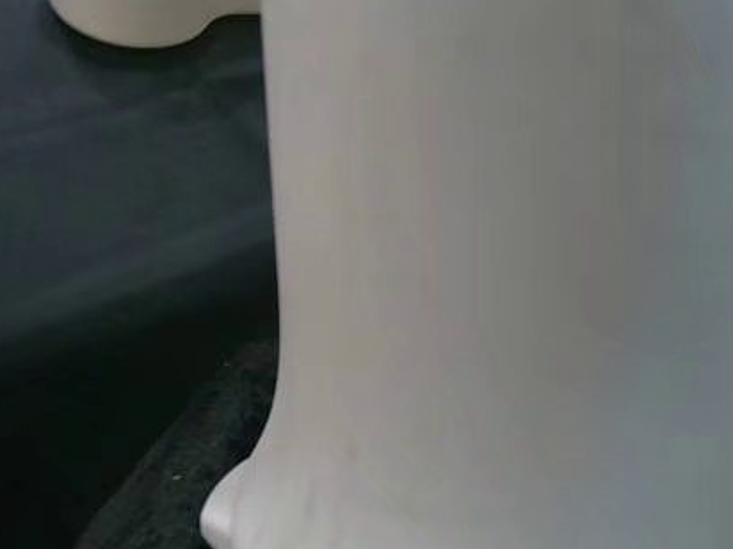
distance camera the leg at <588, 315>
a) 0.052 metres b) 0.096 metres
a
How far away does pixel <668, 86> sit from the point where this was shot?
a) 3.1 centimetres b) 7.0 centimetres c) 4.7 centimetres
c
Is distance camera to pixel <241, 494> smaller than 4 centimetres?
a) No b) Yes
a
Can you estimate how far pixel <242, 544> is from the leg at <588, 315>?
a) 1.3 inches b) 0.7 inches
a
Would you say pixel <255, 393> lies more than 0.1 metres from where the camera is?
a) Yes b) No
b
